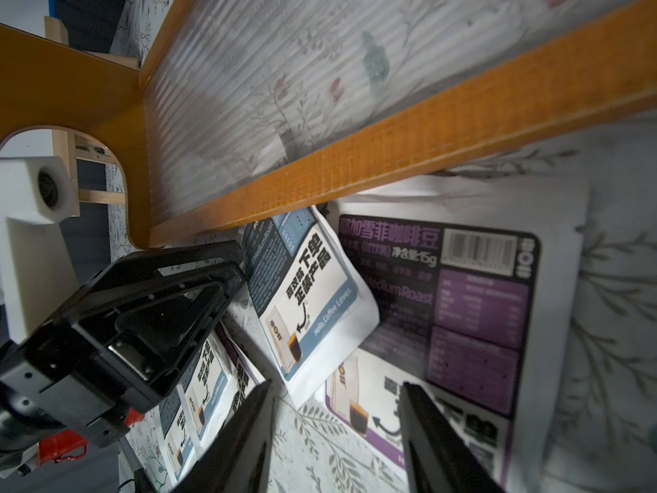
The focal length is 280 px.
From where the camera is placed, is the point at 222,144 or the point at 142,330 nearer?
the point at 142,330

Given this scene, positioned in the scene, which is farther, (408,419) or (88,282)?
(88,282)

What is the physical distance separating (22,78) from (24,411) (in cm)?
25.5

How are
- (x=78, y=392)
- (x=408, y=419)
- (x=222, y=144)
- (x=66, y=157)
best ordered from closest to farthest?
(x=408, y=419)
(x=78, y=392)
(x=222, y=144)
(x=66, y=157)

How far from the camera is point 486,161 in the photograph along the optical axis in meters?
0.090

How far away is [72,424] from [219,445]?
12.5 centimetres

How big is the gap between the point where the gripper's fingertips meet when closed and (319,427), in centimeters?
8.3

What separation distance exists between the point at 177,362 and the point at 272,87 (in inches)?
6.43

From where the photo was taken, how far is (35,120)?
249mm

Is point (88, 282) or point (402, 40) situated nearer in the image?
point (402, 40)

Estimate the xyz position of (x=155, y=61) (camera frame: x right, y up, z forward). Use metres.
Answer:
(-0.185, 0.185, 0.303)

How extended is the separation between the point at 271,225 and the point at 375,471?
13.0 cm

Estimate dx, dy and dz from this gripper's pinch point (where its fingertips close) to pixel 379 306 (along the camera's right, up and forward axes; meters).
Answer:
(0.016, 0.026, 0.020)

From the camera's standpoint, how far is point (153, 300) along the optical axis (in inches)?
5.91

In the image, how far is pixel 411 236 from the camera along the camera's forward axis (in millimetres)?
104

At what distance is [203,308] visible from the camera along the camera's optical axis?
171mm

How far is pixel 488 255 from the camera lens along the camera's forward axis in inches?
3.39

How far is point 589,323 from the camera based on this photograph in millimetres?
77

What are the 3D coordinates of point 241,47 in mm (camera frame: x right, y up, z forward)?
(-62, 133, 200)

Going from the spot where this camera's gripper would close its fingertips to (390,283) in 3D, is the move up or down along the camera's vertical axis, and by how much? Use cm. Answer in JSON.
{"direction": "up", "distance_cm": 3.5}

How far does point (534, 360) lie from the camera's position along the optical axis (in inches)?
3.11

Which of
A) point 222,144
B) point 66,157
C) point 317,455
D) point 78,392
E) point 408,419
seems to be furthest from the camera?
point 66,157

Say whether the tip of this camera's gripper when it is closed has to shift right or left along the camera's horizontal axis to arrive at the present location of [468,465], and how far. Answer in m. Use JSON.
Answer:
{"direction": "right", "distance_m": 0.028}

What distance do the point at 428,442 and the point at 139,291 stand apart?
14.5 centimetres

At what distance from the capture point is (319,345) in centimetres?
13.6

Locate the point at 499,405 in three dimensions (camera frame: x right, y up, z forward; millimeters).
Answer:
(54, -47, 86)

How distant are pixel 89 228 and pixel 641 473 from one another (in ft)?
2.684
